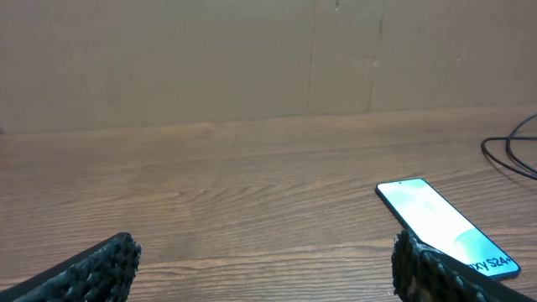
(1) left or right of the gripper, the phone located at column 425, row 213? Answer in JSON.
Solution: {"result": "right"}
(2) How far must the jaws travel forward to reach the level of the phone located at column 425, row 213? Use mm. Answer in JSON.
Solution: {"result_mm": 196}
